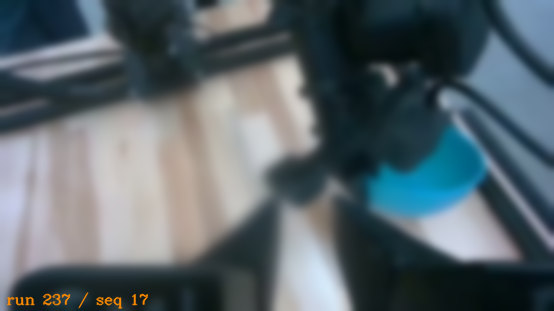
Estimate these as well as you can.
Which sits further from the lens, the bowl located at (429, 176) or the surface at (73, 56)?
surface at (73, 56)
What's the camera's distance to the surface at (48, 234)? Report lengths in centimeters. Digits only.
36.6
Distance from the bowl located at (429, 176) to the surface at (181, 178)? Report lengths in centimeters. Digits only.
32.2
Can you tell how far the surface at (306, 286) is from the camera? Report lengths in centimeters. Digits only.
32.6
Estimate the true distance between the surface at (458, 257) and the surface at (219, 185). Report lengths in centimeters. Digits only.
31.2
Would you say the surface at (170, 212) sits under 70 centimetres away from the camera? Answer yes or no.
Yes
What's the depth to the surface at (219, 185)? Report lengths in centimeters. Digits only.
38.9
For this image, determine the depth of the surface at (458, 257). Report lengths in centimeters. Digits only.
33.3
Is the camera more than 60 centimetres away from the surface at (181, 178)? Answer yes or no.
No
